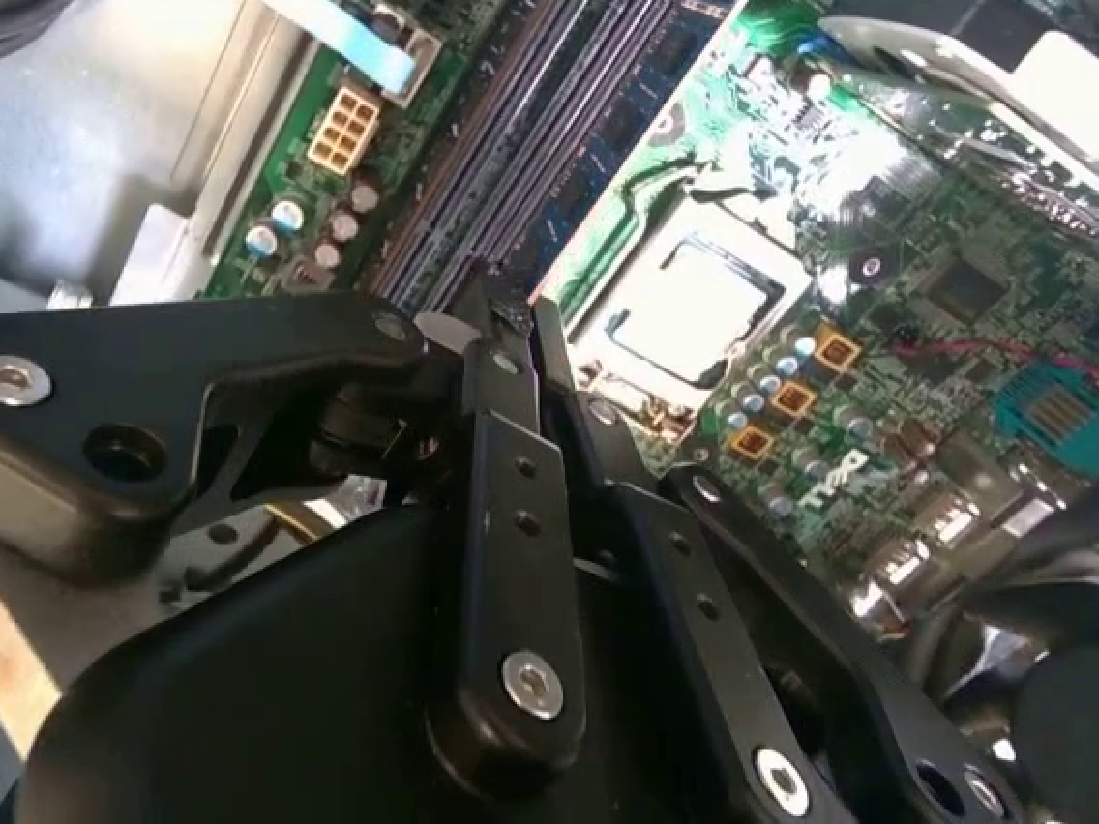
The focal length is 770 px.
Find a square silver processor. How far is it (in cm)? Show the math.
Pixel: (709, 283)
Edge pixels: (621, 380), (757, 230)
Size in the image = √((757 − 621)² + (380 − 230)²) = 202 px
True size ≈ 5.6 cm
Distance from the camera = focal length × true size ÷ size in the image = 770 × 5.6 ÷ 202 = 21.3 cm
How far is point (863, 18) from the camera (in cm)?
14.1
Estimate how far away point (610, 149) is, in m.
0.181
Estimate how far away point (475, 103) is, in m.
0.175
